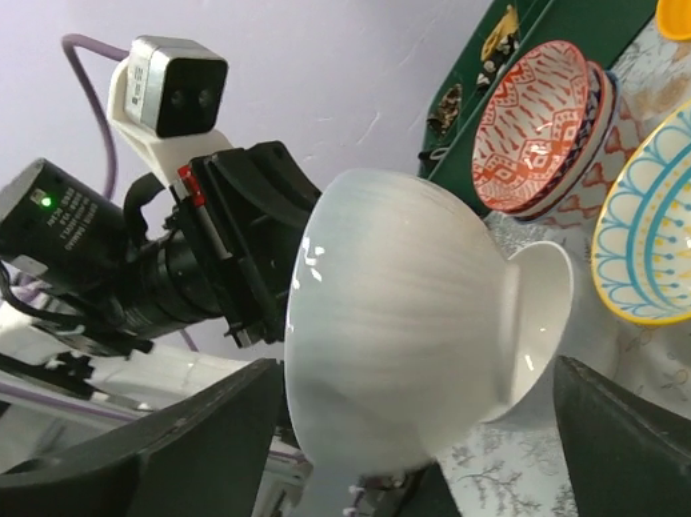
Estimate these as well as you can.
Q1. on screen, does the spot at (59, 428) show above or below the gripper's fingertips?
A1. below

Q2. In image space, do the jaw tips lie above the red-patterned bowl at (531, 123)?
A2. no

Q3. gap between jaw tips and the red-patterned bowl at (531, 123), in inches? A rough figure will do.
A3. 12

